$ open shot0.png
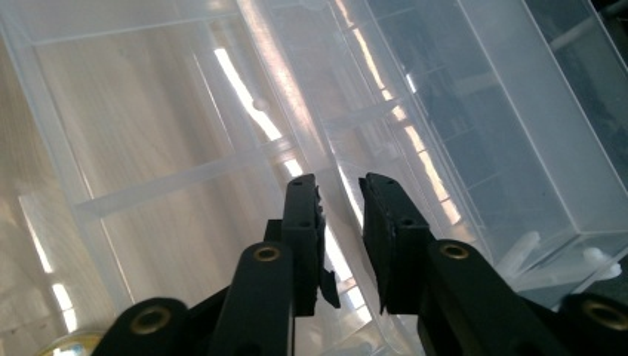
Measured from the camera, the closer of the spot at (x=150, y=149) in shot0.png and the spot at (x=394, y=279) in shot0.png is the spot at (x=394, y=279) in shot0.png.
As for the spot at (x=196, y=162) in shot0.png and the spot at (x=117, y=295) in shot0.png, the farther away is the spot at (x=196, y=162) in shot0.png.
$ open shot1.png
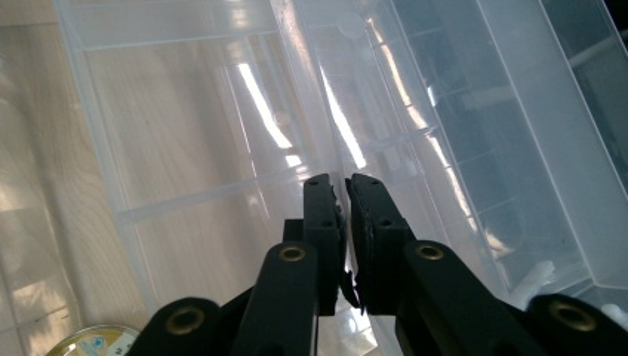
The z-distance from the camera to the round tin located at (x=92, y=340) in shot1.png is 8.7 inches.
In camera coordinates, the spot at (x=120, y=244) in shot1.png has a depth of 9.3 inches.
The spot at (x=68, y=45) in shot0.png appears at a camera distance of 10.1 inches.
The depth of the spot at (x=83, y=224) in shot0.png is 9.1 inches.
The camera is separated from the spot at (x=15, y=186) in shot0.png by 8.8 inches.
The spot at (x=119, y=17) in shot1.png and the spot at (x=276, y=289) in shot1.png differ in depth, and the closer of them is the spot at (x=276, y=289) in shot1.png.
